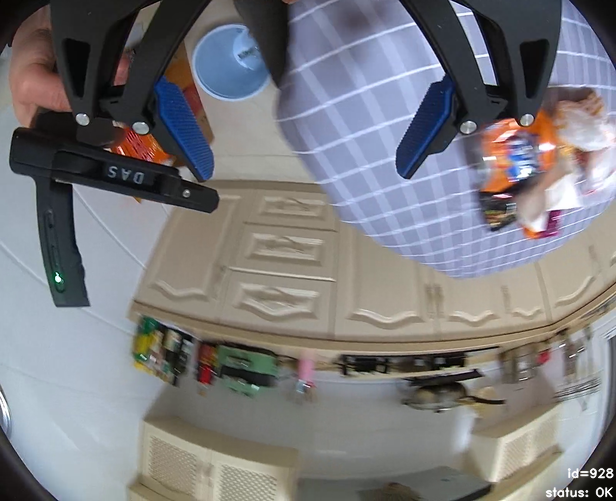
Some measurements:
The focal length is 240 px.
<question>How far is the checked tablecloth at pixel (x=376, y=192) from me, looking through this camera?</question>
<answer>250 millimeters</answer>
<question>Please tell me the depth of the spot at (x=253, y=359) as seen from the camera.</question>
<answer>816 millimeters</answer>
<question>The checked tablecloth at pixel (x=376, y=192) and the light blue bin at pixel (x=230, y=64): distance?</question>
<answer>754 millimeters</answer>
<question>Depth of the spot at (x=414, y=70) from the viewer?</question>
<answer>133 millimeters</answer>
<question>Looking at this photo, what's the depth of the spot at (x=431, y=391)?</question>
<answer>820 millimeters</answer>
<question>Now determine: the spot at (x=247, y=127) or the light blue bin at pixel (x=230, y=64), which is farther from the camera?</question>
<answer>The spot at (x=247, y=127)</answer>
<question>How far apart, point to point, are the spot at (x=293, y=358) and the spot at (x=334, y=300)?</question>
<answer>425 millimeters</answer>
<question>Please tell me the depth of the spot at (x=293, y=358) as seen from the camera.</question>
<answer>1023 millimeters</answer>
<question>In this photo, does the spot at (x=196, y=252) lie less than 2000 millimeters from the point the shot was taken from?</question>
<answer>Yes</answer>
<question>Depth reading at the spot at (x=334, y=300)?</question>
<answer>820 millimeters</answer>
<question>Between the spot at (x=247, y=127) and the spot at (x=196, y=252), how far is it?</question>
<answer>586 millimeters</answer>
